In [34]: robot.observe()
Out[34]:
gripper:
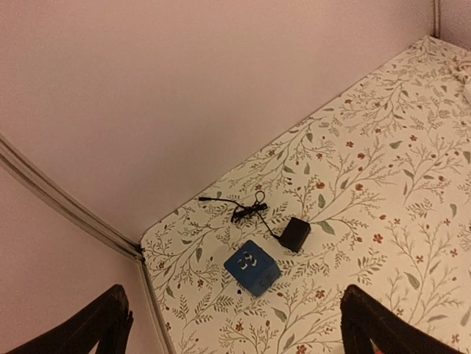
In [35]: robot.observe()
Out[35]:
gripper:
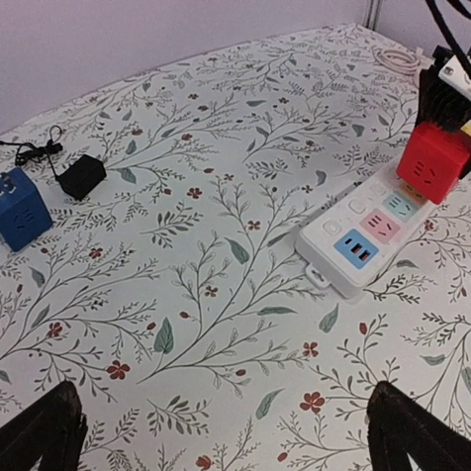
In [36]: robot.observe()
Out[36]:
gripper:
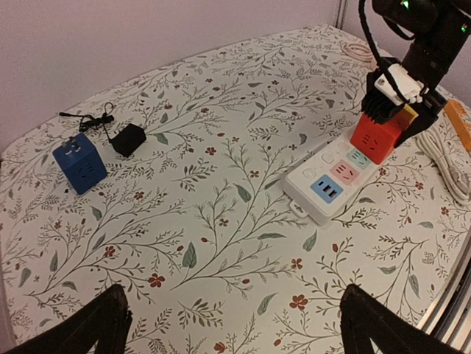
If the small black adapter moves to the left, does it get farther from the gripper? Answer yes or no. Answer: Yes.
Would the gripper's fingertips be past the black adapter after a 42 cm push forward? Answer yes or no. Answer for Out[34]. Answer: Yes.
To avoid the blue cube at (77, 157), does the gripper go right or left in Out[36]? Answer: Right.
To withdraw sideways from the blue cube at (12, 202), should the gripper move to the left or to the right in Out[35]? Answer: Right.
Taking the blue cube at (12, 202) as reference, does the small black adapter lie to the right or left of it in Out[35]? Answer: Right.
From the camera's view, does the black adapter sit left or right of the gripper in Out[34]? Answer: Right.
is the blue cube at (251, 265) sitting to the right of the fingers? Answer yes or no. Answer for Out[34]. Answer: Yes.
